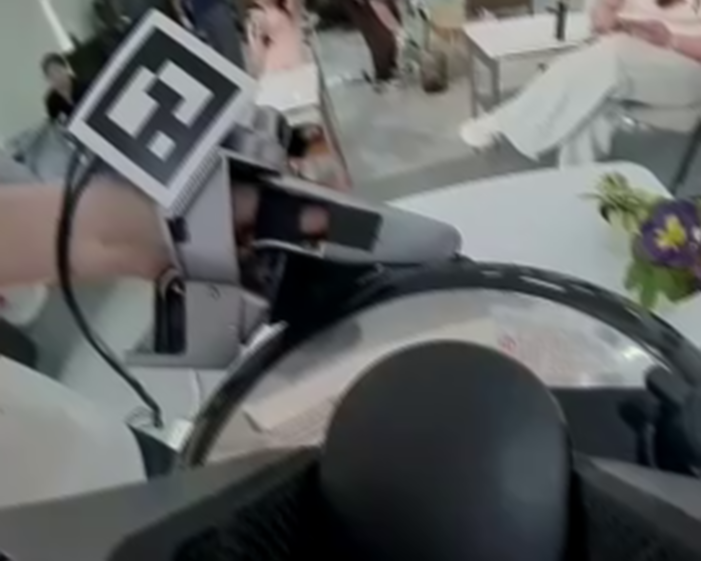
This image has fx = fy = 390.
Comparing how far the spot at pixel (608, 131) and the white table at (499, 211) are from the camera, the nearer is the white table at (499, 211).
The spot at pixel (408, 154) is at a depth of 2.210 metres.
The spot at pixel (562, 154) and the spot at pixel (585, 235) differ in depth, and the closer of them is the spot at pixel (585, 235).
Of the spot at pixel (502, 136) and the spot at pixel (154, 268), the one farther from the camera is the spot at pixel (502, 136).
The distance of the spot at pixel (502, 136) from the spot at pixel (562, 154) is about 0.220 metres.
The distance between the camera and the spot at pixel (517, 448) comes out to 0.073 metres.
